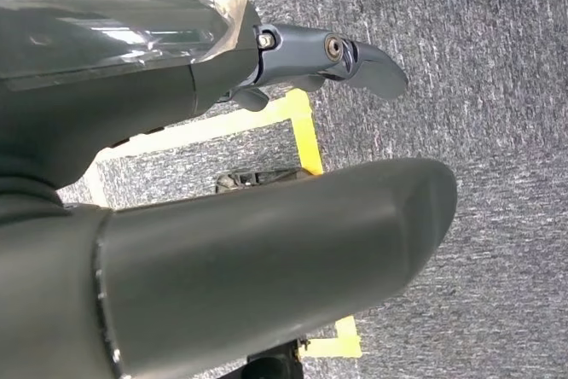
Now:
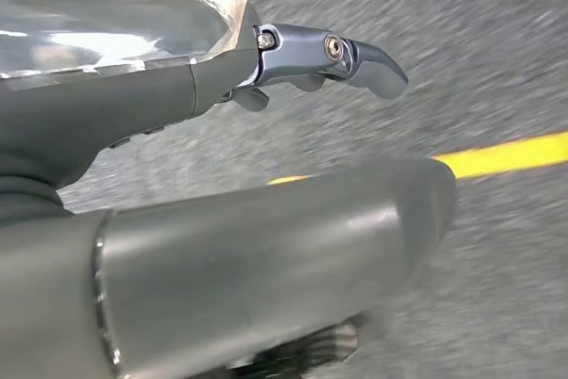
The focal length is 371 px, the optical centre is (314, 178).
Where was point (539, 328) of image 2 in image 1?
[493, 252]
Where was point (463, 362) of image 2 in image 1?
[426, 290]
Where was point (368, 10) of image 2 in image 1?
out of view
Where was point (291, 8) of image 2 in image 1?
out of view
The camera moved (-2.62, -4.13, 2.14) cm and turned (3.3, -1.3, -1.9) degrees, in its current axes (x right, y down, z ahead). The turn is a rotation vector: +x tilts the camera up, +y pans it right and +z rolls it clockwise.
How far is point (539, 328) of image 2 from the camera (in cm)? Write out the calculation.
In image 1: (493, 252)
Lens distortion: small
Corrected for the turn = (493, 252) rotated by (-3.3, 1.3, 1.9) degrees = (503, 282)
Parallax in y = 282 − 328 = -46 px
Pixels from centre = 282 − 178 = 104 px
Depth = (focal length × move down − pixels from centre × move ahead) / parallax = (371 × (-4.13) − 104 × 2.14) / (-46) = (-1532.23 − 222.56) / (-46) = -1754.79 / (-46) = 38.1 cm
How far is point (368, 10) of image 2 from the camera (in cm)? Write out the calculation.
In image 1: out of view, so can't triangulate
Depth ≈ 36.9 cm
